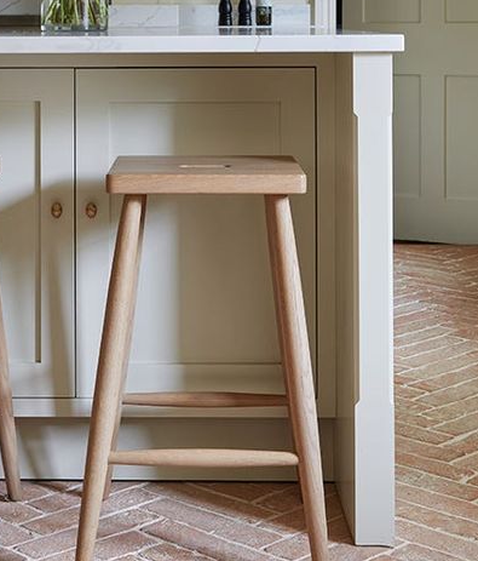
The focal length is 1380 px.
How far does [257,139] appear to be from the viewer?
2946 millimetres

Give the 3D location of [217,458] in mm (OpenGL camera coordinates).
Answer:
(-40, -324, -2512)

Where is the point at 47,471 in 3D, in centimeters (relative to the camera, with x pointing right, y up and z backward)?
(-43, -43, -311)

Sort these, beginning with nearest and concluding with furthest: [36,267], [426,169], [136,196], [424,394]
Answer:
[136,196] < [36,267] < [424,394] < [426,169]

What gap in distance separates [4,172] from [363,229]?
0.80 metres

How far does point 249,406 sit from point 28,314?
21.3 inches

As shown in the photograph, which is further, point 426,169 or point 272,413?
point 426,169

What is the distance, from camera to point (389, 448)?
2.71m

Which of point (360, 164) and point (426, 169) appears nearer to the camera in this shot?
point (360, 164)

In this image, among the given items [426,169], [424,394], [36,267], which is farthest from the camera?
[426,169]

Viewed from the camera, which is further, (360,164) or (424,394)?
(424,394)

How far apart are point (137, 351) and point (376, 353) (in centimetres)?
57

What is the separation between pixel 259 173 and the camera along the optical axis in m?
2.49

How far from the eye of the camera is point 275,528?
2.79m

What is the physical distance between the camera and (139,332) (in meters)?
2.99

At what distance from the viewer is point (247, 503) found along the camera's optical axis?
2.95 metres

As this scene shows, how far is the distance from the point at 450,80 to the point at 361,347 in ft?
15.2

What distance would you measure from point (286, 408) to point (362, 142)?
640mm

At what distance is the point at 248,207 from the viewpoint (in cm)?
296

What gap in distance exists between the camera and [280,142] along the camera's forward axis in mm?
2951

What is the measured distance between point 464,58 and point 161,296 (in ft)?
14.5

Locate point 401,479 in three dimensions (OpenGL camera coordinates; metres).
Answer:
(0.37, -0.45, -3.18)

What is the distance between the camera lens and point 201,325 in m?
2.99
